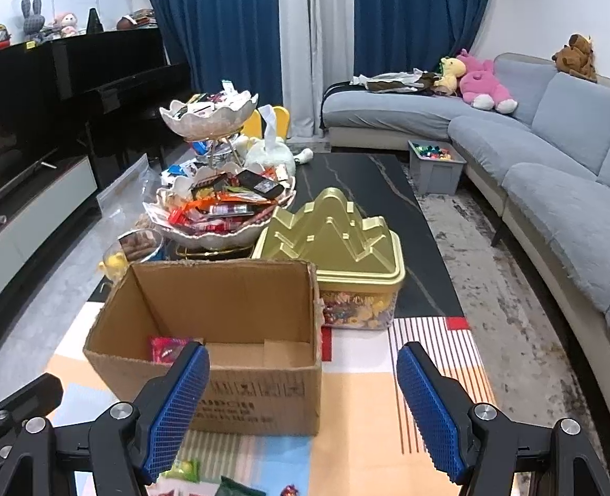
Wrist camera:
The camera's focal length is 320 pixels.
Depth of point 420,485 from the viewer?
Answer:
The camera is 0.9 ft from point 420,485.
how far away is point 490,66 from the camera in this shot
Answer:
Point 490,66 sits about 6.5 ft away.
i need the depth for point 508,98
Answer:
Around 5.5 ft.
For my depth test, please say which of point 162,9 and point 510,380 is the farther object.
Answer:
Point 162,9 is more distant.
